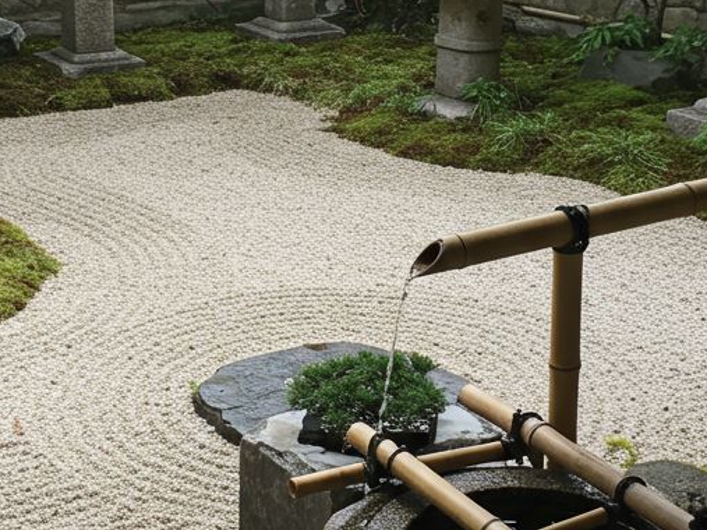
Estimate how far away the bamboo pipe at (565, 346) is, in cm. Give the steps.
Opposite edges: (567, 253), (562, 435)
Real span ≈ 37.1 cm
Span in pixels = √((567 - 562)² + (435 - 253)²) = 182 px
Focal length ≈ 1500 px
Distance from the camera = focal length × real span / span in pixels = 1500 × 37.1 / 182 = 305.8 cm
